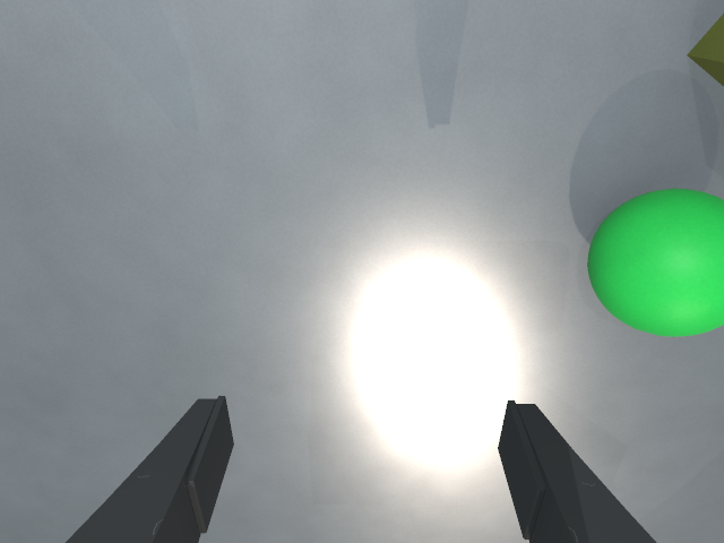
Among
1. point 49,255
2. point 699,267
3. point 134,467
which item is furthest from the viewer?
point 134,467

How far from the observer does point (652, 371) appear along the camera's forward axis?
0.19m

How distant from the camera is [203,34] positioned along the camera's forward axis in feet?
0.42

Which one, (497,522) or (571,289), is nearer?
(571,289)

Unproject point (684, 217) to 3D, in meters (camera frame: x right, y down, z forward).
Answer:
(0.083, -0.014, 0.123)

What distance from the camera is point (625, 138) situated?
143 mm

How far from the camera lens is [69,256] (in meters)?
0.16

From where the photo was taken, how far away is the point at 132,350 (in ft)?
0.60

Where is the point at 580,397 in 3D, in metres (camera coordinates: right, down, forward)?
(0.090, 0.052, 0.196)

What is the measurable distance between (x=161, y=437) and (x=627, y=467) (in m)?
0.21

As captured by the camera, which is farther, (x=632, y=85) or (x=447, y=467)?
(x=447, y=467)

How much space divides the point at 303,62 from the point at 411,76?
0.099ft

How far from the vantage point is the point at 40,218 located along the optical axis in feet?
0.51

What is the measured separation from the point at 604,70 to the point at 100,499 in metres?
0.27

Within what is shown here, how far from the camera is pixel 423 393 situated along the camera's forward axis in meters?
0.20

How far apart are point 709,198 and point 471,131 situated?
0.215 ft

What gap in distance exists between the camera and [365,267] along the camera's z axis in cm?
16.5

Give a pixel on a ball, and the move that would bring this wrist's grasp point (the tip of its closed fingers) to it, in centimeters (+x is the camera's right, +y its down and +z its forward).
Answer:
(662, 263), offset (7.6, -3.8, 1.0)
